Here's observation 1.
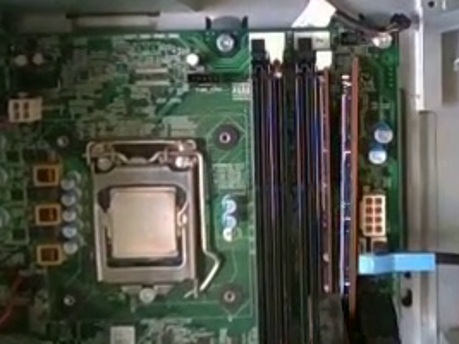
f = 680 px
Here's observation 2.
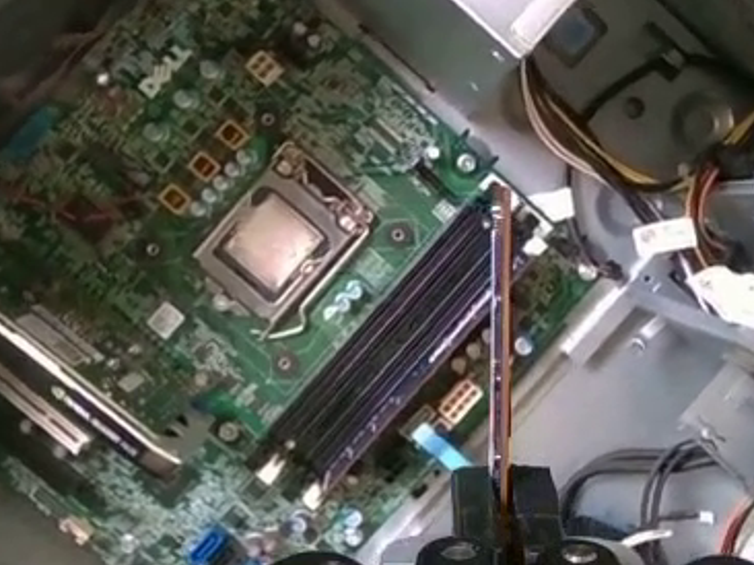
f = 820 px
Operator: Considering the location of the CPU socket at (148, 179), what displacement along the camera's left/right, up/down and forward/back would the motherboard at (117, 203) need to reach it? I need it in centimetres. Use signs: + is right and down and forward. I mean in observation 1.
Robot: 1.4, -1.1, 0.0
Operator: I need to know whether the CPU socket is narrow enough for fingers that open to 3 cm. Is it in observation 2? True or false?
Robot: false
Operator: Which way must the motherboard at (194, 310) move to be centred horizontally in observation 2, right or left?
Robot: right
